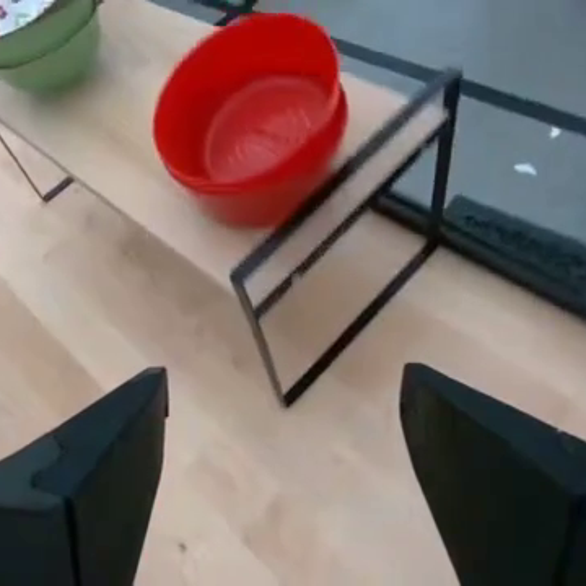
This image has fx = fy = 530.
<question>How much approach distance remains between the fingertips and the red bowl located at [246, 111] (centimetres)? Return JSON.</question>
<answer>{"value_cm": 28.1}</answer>
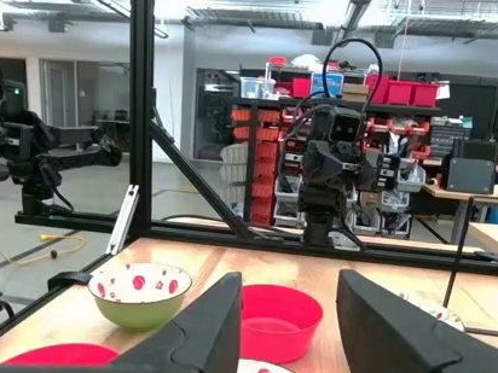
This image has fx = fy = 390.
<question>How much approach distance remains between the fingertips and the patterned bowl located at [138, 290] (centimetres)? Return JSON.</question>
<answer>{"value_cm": 35.4}</answer>
